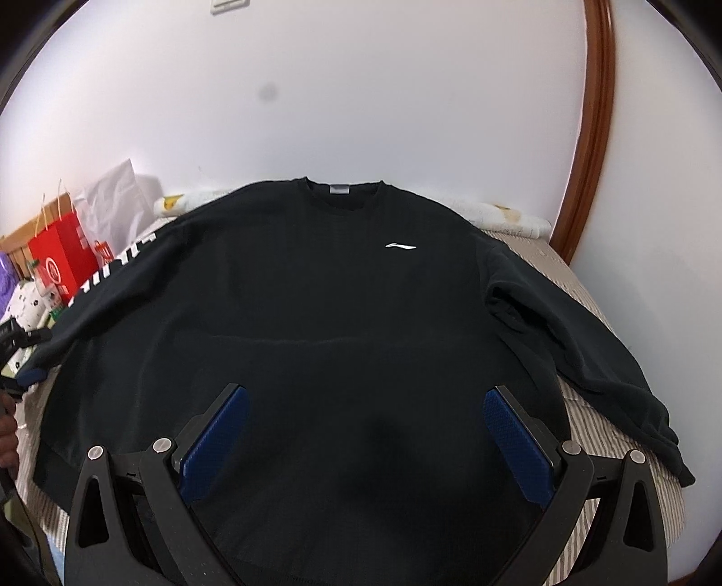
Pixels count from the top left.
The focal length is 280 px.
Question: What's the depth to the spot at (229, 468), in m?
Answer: about 0.152 metres

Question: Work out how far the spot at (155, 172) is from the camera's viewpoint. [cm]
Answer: about 47.7 centimetres

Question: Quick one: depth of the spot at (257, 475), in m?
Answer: about 0.152 metres

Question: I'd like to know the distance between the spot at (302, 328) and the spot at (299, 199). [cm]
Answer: about 30.7 centimetres

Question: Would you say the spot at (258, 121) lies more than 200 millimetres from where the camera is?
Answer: yes

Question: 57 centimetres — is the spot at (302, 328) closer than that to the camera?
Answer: yes

